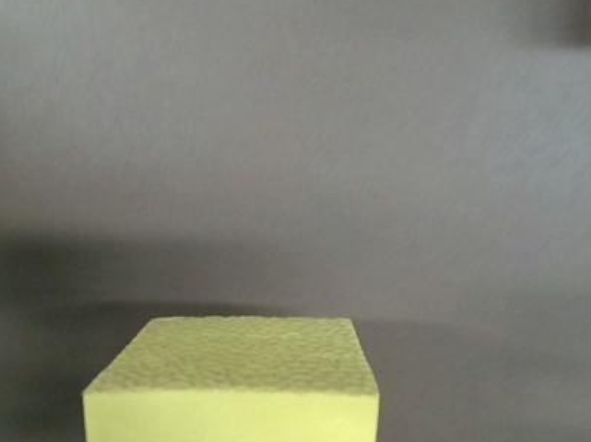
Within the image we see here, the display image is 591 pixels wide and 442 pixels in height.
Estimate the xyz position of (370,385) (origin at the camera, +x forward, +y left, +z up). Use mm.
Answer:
(115, -15, -34)

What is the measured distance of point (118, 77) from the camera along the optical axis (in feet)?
0.771

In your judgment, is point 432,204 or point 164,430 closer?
point 164,430

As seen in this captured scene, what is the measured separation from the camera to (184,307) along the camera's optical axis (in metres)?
0.237

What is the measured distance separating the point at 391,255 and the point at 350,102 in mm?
62

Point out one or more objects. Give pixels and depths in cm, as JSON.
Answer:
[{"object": "yellow block", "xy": [233, 436], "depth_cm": 10.9}]

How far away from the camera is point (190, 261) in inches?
9.28

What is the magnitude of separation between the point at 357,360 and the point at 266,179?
0.114 m

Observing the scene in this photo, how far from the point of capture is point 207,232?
0.235 m

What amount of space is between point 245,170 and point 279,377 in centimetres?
12.8

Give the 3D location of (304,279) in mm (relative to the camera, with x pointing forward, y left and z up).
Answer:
(232, -3, -24)

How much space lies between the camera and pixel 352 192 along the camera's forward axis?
0.749 ft

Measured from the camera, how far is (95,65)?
0.236m

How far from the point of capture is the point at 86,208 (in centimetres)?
23.9

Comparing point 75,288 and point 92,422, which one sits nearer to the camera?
point 92,422

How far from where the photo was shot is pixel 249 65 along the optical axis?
23.0cm

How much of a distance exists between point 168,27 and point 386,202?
0.112 m
